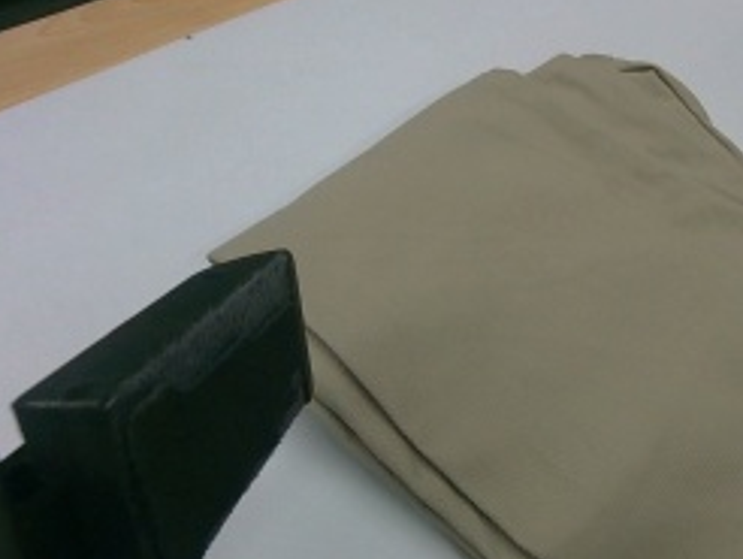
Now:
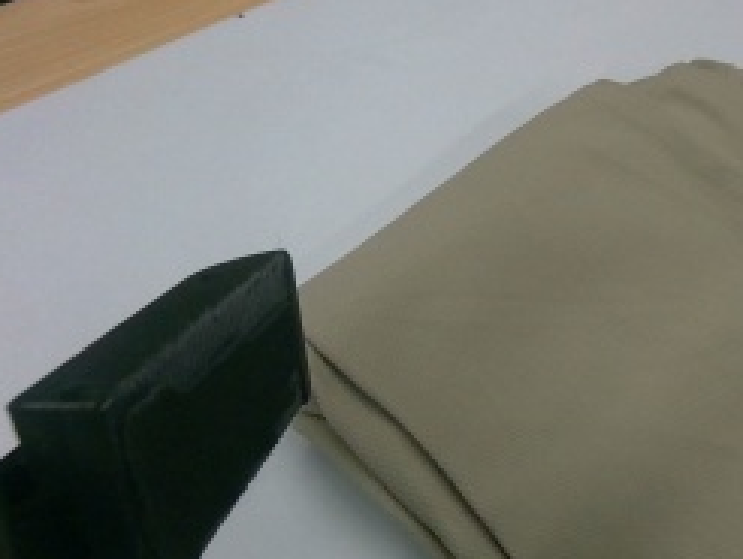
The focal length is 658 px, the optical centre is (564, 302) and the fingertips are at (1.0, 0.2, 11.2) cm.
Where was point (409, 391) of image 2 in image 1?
[325, 306]
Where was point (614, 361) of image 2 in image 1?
[499, 285]
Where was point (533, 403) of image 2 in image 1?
[430, 317]
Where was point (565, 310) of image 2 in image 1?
[458, 247]
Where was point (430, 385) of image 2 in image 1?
[343, 302]
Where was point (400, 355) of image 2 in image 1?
[318, 279]
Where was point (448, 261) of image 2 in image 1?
[361, 210]
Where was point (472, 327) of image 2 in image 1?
[380, 260]
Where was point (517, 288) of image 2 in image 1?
[419, 230]
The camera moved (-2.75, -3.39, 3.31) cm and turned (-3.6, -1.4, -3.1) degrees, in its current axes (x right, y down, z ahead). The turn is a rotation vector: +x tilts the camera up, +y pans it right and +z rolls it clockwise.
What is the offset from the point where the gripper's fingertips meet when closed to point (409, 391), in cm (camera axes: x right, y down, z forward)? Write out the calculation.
Same point in image 1: (325, 306)
Lens distortion: small
With the camera's turn undone = (325, 306) rotated by (3.6, 1.4, 3.1) degrees = (344, 252)
Disparity in y = 252 - 391 = -139 px
Pixels from centre = 252 - 302 = -50 px
Depth = (focal length * move down - pixels from centre * move ahead) / disparity = (658 * (-3.39) - (-50) * 3.31) / (-139) = (-2230.62 - (-165.5)) / (-139) = -2065.12 / (-139) = 14.9 cm
Right of the camera = (x - centre x) * depth / focal length = (409 - 564) * 14.9 / 658 = -3.5 cm
Down from the camera = (y - centre y) * depth / focal length = (391 - 302) * 14.9 / 658 = 2.0 cm
From the fingertips = (right, down, depth) - fingertips = (-3.5, 2.0, 14.9) - (1.0, 0.2, 11.2) = (-4.5, 1.8, 3.7) cm
If I closed now, would that point be between the fingertips? no
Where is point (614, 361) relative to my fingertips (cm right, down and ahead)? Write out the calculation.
Same point in image 1: (499, 285)
Lens distortion: small
With the camera's turn undone = (499, 285) rotated by (3.6, 1.4, 3.1) degrees = (517, 241)
Disparity in y = 241 - 361 = -120 px
Pixels from centre = 241 - 302 = -61 px
Depth = (focal length * move down - pixels from centre * move ahead) / disparity = (658 * (-3.39) - (-61) * 3.31) / (-120) = (-2230.62 - (-201.91)) / (-120) = -2028.71 / (-120) = 16.9 cm
Right of the camera = (x - centre x) * depth / focal length = (614 - 564) * 16.9 / 658 = 1.3 cm
Down from the camera = (y - centre y) * depth / focal length = (361 - 302) * 16.9 / 658 = 1.5 cm
From the fingertips = (right, down, depth) - fingertips = (1.3, 1.5, 16.9) - (1.0, 0.2, 11.2) = (0.3, 1.3, 5.7) cm
If I closed now, would that point be between the fingertips? no
